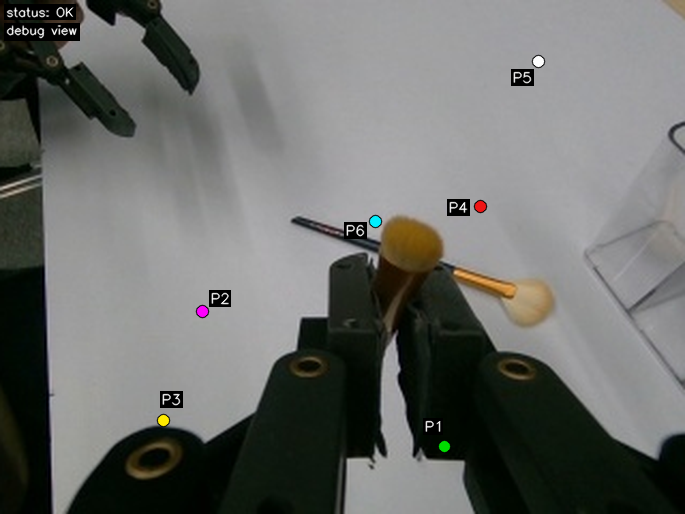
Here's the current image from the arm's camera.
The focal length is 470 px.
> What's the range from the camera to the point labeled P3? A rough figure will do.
~26 cm
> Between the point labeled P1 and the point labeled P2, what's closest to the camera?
the point labeled P1
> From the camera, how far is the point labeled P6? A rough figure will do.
~30 cm
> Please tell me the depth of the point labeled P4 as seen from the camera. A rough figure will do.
~30 cm
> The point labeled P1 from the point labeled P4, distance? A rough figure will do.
~24 cm
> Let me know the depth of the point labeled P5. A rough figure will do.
~35 cm
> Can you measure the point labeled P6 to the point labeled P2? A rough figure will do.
~12 cm
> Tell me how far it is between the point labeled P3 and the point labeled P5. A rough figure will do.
~36 cm
